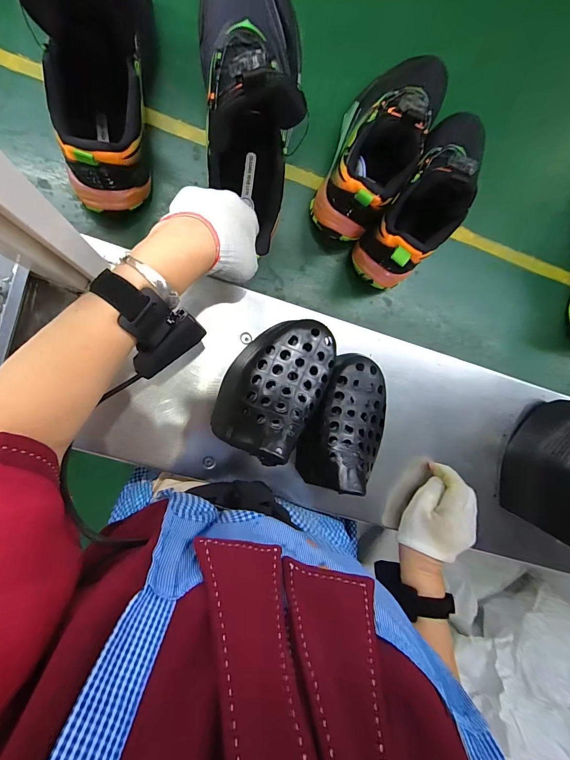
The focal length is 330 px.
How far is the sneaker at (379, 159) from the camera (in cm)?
37.8
